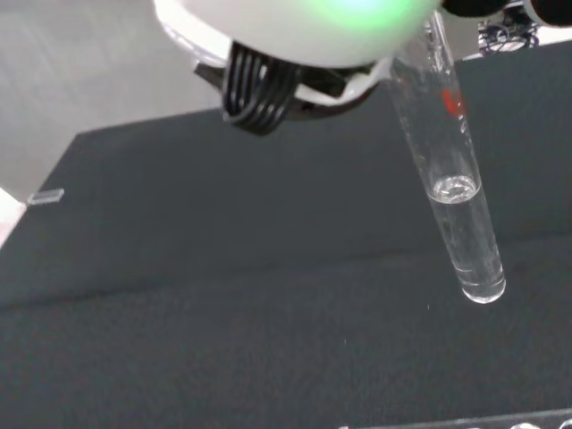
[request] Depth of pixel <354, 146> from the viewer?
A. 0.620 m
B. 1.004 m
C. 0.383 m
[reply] A
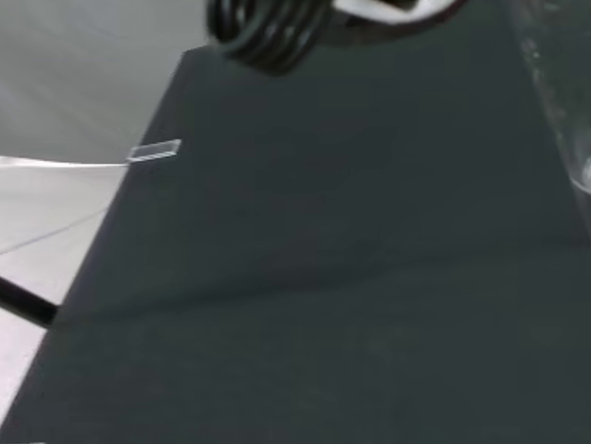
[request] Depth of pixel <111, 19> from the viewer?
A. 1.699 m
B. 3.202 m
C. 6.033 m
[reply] A
